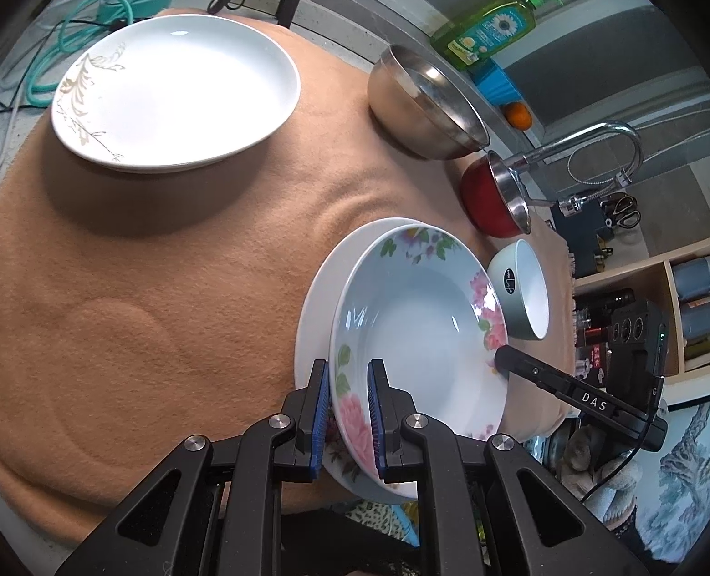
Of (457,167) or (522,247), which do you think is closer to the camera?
(522,247)

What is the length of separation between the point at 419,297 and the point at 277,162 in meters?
0.136

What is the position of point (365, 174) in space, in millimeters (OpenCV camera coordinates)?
(8, -94, 217)

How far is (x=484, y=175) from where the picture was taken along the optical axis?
0.836ft

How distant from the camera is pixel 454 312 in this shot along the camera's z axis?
0.212 m

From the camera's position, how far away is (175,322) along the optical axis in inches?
4.65

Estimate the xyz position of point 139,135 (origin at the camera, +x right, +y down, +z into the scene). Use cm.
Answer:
(-13.1, -9.4, 11.4)

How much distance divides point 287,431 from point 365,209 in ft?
0.560

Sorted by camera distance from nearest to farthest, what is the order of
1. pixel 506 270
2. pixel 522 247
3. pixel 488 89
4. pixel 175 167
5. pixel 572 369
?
pixel 175 167
pixel 506 270
pixel 522 247
pixel 488 89
pixel 572 369

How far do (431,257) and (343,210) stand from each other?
0.070 m

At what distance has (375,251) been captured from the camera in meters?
0.146

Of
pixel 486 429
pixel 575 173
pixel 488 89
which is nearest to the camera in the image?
pixel 486 429

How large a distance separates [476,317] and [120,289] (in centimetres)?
24.6

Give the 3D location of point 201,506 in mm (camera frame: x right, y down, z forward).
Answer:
(-40, 57, 48)

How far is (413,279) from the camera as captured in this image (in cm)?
18.8

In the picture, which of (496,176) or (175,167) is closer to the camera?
(175,167)

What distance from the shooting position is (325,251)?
177 mm

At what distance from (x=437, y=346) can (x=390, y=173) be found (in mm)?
155

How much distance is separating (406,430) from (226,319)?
0.341 ft

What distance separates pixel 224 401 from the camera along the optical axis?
123 mm

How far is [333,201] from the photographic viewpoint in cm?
19.2

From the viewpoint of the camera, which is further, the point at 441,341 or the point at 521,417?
the point at 521,417

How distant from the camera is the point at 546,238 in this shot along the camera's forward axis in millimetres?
502
